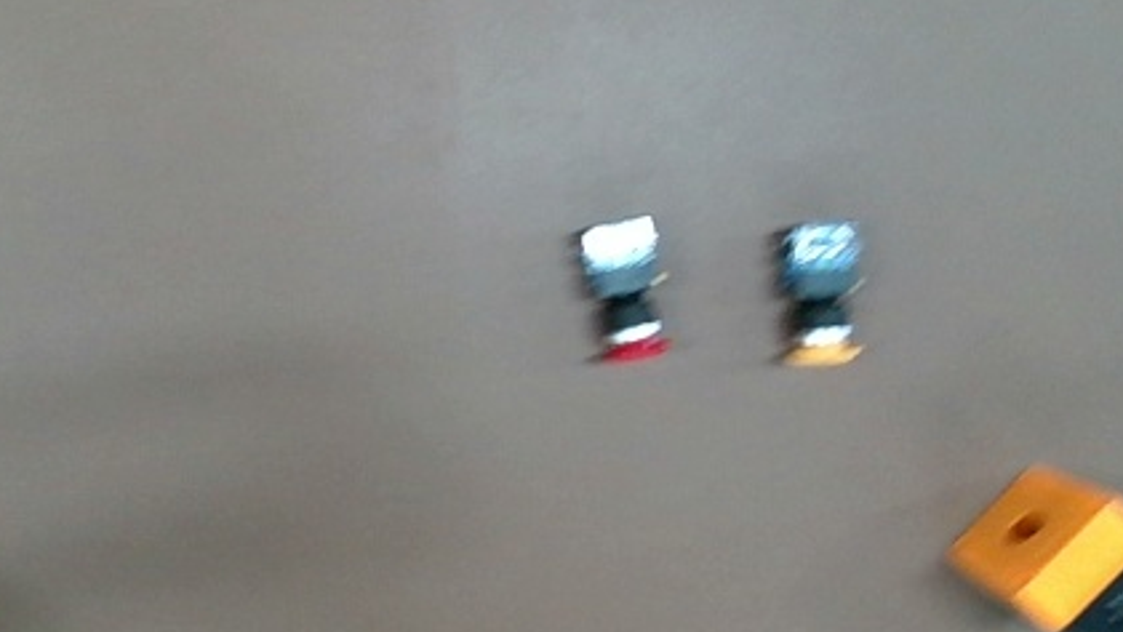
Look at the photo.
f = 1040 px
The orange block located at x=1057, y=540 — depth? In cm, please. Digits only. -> 55.4
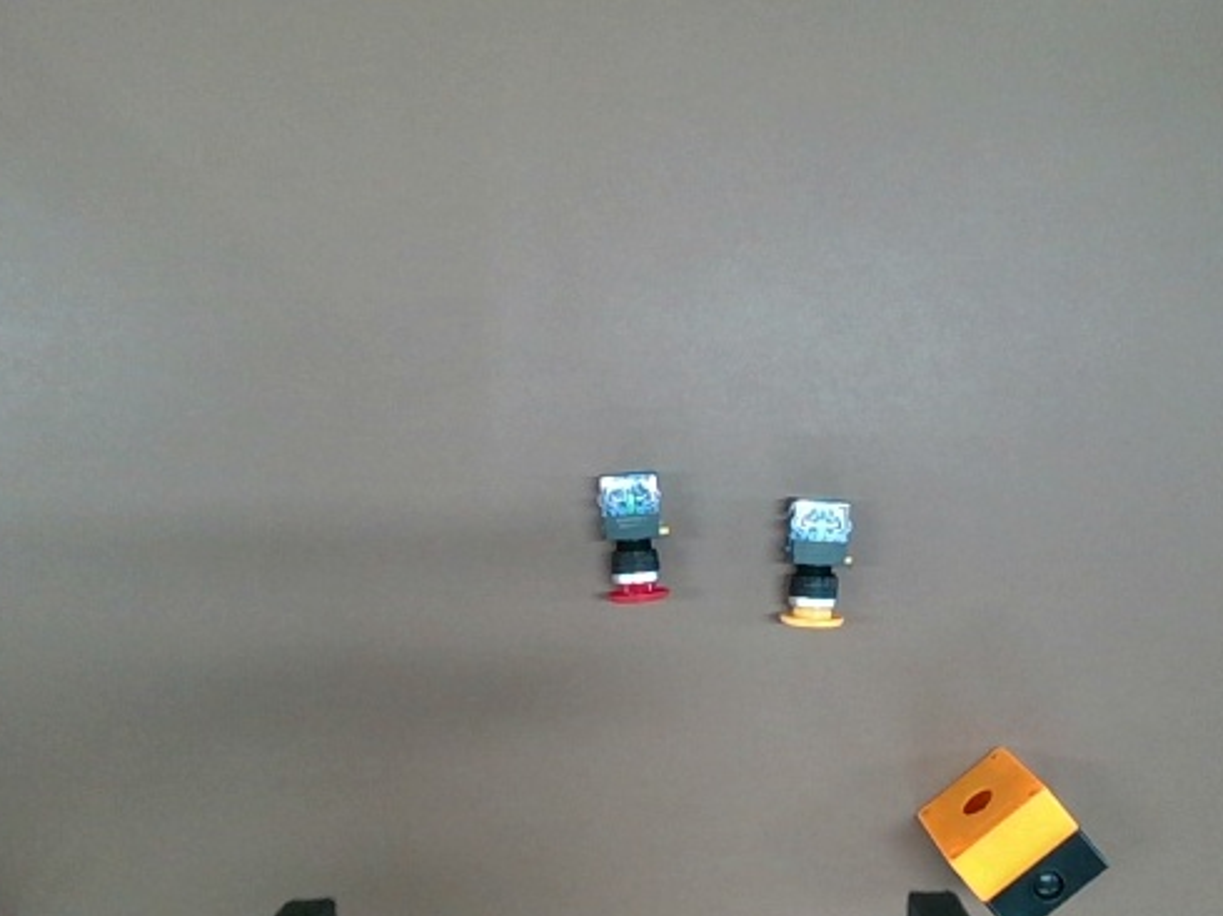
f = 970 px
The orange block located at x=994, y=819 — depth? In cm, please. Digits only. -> 56.1
